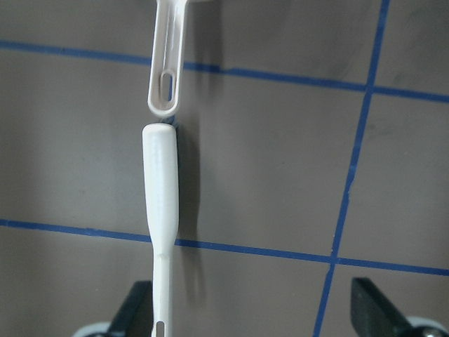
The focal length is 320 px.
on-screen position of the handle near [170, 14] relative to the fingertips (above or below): above
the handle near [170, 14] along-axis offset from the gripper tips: 19 centimeters
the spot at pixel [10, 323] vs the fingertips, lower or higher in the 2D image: lower
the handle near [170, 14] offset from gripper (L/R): 7 centimeters to the left
